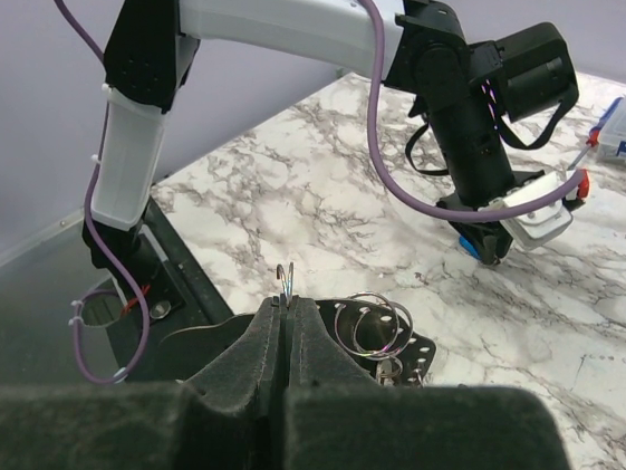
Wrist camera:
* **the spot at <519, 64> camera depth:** 37.1 centimeters
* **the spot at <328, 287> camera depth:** 56.3 centimeters
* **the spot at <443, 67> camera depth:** 36.3 centimeters
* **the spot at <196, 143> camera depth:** 91.4 centimeters
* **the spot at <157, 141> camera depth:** 46.1 centimeters
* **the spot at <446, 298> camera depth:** 50.8 centimeters
